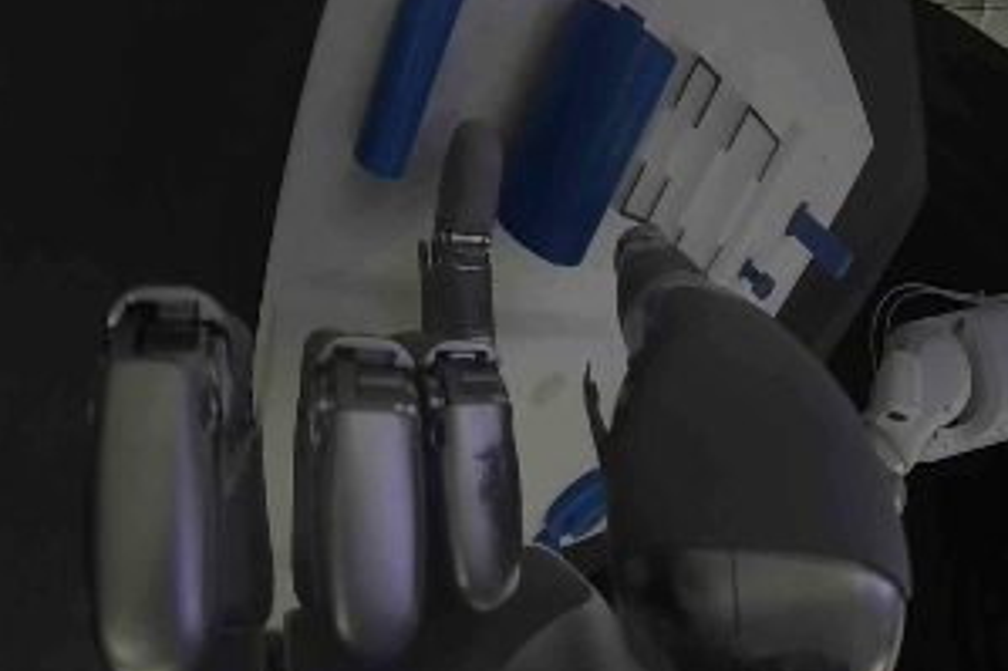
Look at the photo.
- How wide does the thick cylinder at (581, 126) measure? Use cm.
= 3.3
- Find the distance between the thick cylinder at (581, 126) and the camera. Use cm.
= 11.9
